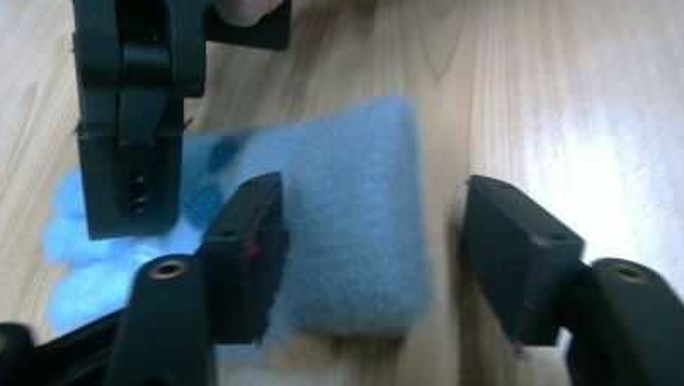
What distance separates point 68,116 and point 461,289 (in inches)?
8.04

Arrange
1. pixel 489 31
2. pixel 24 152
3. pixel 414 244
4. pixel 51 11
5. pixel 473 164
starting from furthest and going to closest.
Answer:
pixel 51 11
pixel 24 152
pixel 489 31
pixel 473 164
pixel 414 244

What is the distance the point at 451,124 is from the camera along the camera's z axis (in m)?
0.128

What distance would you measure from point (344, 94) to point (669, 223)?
10.9 cm

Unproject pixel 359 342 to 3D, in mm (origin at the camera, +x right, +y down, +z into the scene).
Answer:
(5, 42, 105)

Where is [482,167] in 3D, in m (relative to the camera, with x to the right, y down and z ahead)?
(0.045, -0.008, 0.118)

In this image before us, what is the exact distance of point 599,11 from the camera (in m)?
0.132

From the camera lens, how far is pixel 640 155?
0.351 feet

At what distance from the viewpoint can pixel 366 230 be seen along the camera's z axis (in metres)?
0.091

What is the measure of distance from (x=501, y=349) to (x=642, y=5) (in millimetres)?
128

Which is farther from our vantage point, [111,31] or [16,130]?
[16,130]

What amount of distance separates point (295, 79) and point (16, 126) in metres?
0.161

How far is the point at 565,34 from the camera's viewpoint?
131mm

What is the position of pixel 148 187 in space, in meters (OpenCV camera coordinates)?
(-0.053, -0.001, 0.101)

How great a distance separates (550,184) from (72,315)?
5.80 inches

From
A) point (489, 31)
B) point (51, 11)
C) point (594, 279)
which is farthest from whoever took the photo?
point (51, 11)

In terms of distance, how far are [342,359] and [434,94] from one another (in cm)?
9.5

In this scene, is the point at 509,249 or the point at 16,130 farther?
the point at 16,130

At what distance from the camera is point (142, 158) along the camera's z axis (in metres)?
0.095

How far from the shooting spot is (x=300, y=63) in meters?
0.160

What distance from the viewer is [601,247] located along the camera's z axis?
9.9 cm

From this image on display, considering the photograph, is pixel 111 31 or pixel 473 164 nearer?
pixel 111 31

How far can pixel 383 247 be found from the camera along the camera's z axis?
89mm
